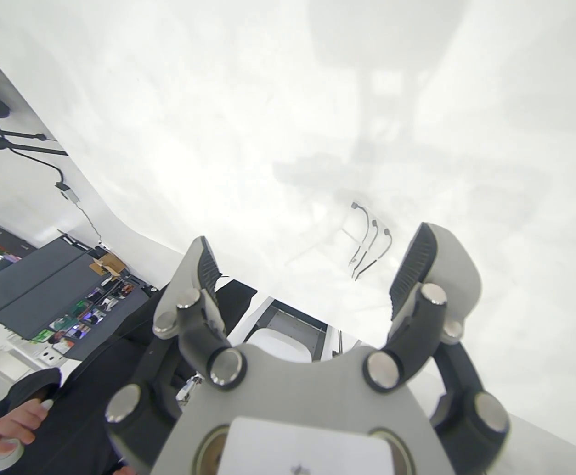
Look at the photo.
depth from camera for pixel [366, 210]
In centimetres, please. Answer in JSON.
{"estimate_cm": 16.9}
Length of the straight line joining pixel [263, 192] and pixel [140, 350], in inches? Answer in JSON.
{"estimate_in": 34.0}
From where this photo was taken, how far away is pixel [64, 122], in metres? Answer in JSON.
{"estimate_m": 0.289}
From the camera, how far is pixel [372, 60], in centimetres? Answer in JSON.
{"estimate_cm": 9.9}
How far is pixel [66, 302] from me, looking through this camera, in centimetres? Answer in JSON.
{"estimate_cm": 410.2}
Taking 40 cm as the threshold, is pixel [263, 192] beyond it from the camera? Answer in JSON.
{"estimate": false}
